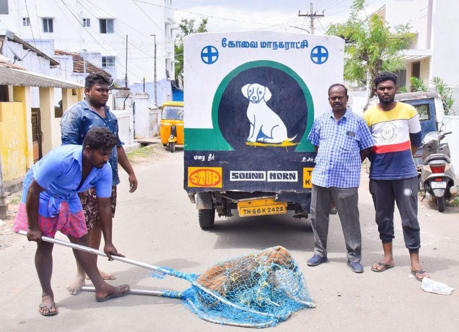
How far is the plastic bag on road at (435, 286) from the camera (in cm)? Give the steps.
Endpoints: (421, 283), (451, 293)
Physical size ≈ 30.0 cm
Size in pixels = √((451 − 421)² + (293 − 283)²) = 32 px
Focal length ≈ 500 px
Depth = focal length × physical size ÷ size in pixels = 500 × 30.0 ÷ 32 = 468.8 cm
